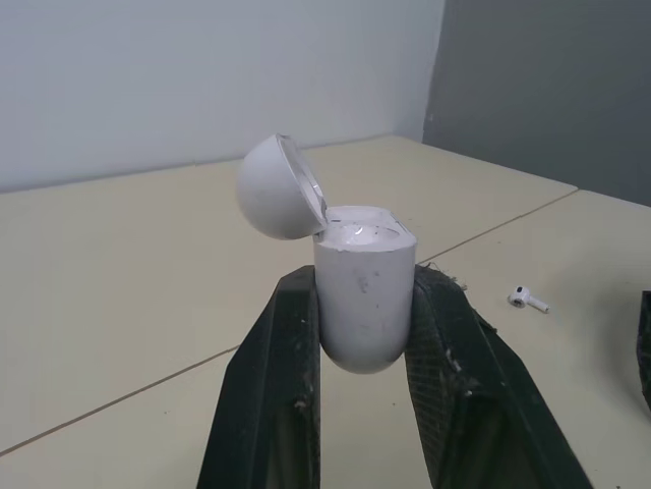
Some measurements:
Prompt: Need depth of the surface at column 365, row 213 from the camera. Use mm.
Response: ~84 mm

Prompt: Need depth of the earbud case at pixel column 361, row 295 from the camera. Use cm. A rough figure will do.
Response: ~7 cm

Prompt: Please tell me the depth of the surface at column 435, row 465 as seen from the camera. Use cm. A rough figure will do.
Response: ~7 cm

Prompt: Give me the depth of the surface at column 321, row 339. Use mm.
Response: ~84 mm

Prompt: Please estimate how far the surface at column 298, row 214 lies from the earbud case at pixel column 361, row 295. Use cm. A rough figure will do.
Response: ~2 cm

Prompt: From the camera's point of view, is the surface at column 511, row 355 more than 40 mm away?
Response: yes

